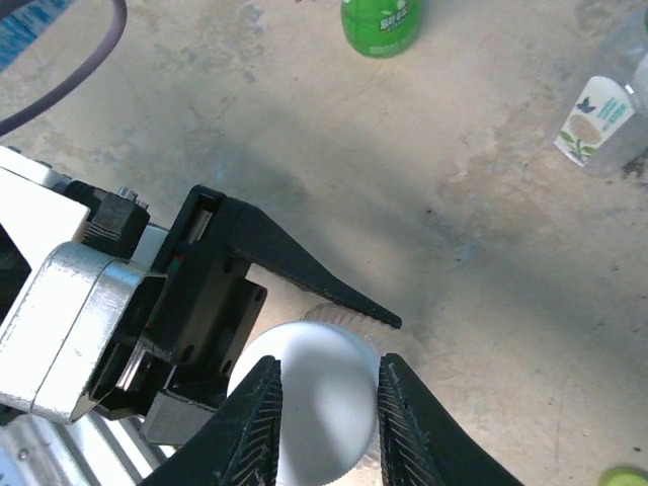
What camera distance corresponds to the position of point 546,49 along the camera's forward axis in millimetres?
330

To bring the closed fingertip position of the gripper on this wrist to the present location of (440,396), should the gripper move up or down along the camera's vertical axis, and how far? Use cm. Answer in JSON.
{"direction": "down", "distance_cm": 7.6}

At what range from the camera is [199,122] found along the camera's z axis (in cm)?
38.5

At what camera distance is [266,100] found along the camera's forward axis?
1.232 ft

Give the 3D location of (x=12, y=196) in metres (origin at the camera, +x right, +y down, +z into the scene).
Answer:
(-0.083, -0.012, 0.104)

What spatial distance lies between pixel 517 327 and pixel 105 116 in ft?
1.426

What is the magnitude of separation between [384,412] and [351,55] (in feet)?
1.156

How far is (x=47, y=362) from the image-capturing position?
0.308 ft

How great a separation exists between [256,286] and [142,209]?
0.099 metres

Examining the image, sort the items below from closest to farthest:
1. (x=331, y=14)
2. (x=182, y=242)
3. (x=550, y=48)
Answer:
(x=182, y=242)
(x=550, y=48)
(x=331, y=14)

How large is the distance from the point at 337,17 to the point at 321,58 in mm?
48

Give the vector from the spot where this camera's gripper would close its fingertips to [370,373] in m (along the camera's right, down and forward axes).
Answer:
(0.010, 0.000, 0.002)

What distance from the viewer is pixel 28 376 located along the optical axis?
0.093 meters

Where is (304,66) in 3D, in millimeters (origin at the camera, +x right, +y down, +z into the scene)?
(-19, -166, 377)

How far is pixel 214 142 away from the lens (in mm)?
375

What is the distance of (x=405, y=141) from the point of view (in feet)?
1.096

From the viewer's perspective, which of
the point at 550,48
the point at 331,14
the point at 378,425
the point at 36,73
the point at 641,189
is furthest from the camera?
the point at 36,73

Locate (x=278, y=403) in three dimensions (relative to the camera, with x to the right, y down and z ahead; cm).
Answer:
(-1.0, 3.7, 9.1)

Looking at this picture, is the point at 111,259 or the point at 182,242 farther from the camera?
the point at 182,242

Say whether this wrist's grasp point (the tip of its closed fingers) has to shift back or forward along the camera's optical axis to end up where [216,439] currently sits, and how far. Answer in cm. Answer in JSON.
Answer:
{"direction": "back", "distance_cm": 3.7}

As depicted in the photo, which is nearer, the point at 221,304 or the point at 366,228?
the point at 221,304

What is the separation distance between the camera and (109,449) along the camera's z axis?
0.315 m

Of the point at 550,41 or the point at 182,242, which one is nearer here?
the point at 182,242

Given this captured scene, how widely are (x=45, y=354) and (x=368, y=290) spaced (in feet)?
0.771

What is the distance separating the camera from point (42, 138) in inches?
16.72

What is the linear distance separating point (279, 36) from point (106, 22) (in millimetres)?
221

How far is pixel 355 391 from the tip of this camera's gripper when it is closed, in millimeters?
7
